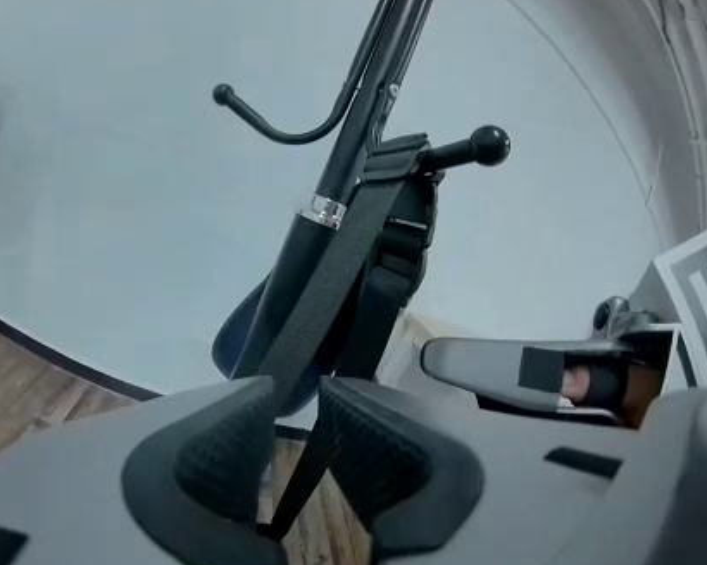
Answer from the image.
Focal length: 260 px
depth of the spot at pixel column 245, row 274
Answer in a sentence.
Its depth is about 80 cm.
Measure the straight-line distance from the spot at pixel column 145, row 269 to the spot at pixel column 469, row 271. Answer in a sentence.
It's about 124 cm.
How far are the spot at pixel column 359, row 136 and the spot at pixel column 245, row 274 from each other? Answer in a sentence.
I'd say 70 cm.
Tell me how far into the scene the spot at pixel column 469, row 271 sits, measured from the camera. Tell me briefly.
111 cm.
